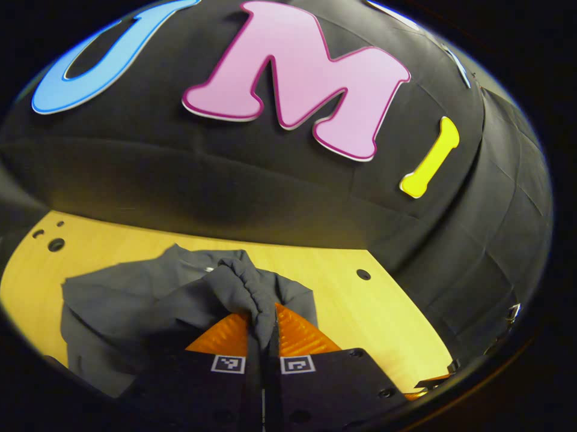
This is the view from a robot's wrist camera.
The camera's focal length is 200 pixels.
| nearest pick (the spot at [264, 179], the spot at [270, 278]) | the spot at [264, 179] |
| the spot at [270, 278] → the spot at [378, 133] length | 40.6 cm |
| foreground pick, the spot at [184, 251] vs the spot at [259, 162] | the spot at [259, 162] |
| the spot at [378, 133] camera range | 31.2 cm |
